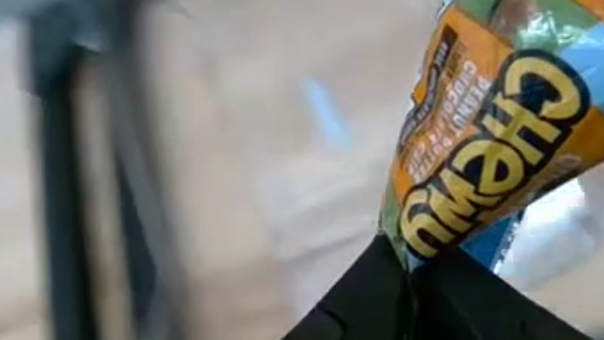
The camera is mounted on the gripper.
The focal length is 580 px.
Measured from the camera, the surface at (x=453, y=196) is 8.3 centimeters away.
From the orange Chewy granola bar located at (x=544, y=104) to the surface at (x=345, y=177) it is 23.3 centimeters.
Seen from the camera, the orange Chewy granola bar located at (x=544, y=104) lies at a depth of 7.1 centimeters.
The 3D distance between the surface at (x=4, y=146) and the surface at (x=484, y=8) comes to 41.8 centimeters.
Given the surface at (x=4, y=146) and the surface at (x=345, y=177), the farther one from the lens is the surface at (x=4, y=146).
